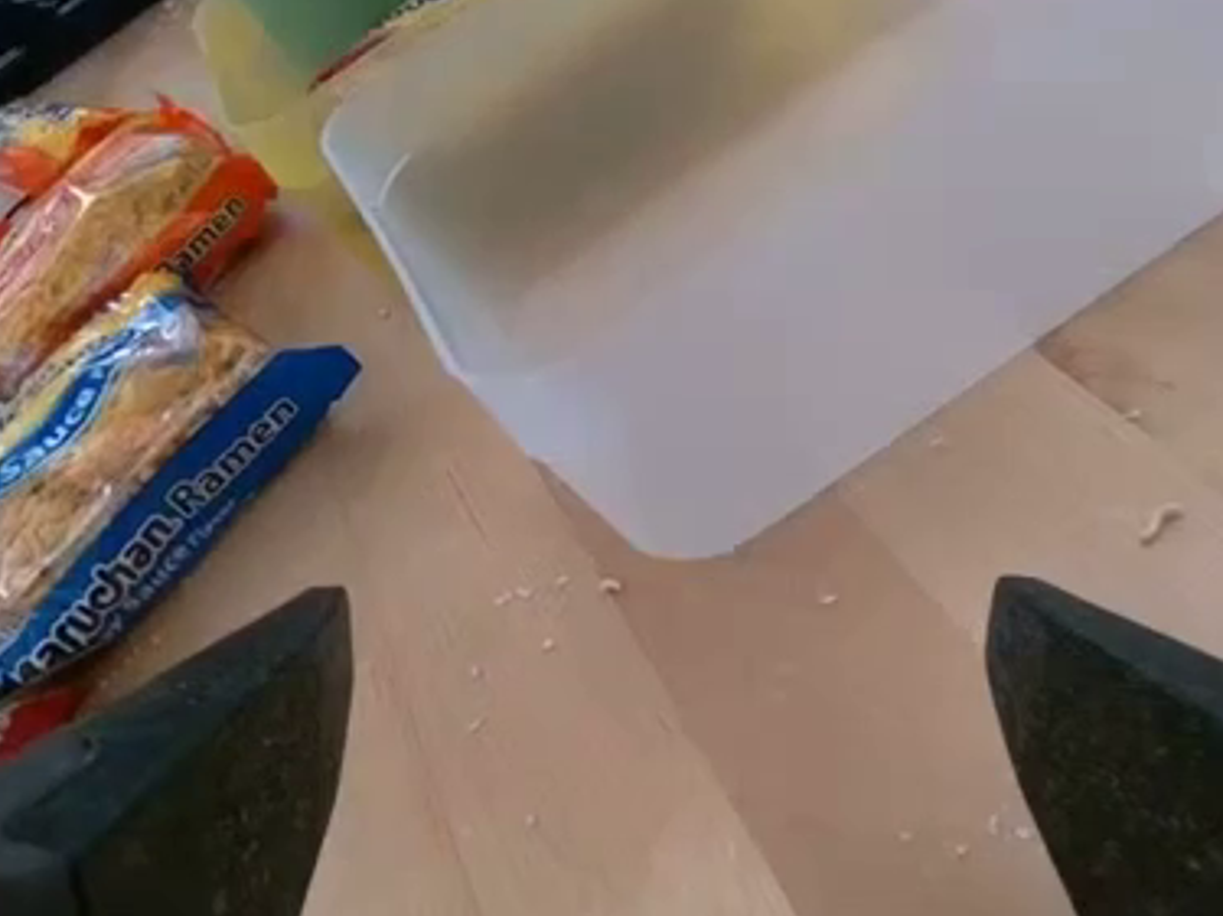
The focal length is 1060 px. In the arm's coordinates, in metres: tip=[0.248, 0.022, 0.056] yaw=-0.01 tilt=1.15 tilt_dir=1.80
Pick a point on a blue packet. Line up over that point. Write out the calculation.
Blue packet: pixel (70, 477)
Spot straight below the gripper: (866, 872)
Error right in the image ≈ -0.171 m
Error up in the image ≈ 0.113 m
Image right, in the arm's axes = (cos(yaw), sin(yaw)) = (cos(-0.01), sin(-0.01)) = (1.000, -0.010)
Image up, in the arm's axes = (-sin(yaw), cos(yaw)) = (0.010, 1.000)
Move = error right * image right + error up * image up = -0.171 * (1.000, -0.010) + 0.113 * (0.010, 1.000) = (-0.170, 0.115) m
Goal = tip + move = (0.248, 0.022) + (-0.170, 0.115) = (0.078, 0.137) m
Length of the move = sqrt((-0.170)^2 + 0.115^2) = 0.205 m
Already lined up (within 0.02 m)? 0.205 >= 0.02, so no
